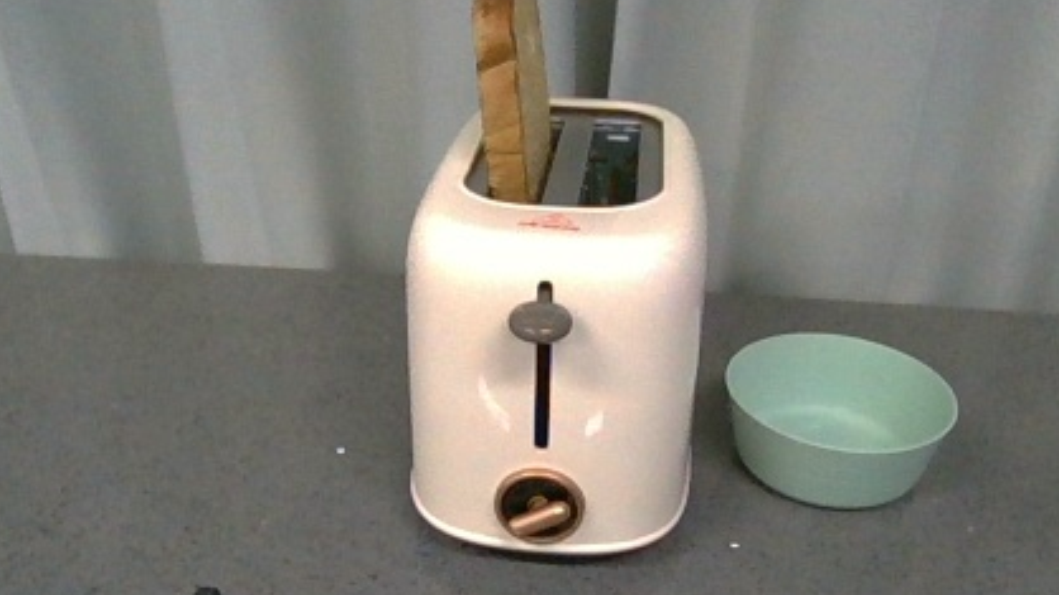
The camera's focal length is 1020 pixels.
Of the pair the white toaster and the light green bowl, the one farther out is the light green bowl.
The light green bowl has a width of 0.113 m.
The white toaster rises 0.165 m from the table.
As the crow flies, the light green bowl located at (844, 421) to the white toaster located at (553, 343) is 0.262 m.
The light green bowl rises 0.046 m from the table.
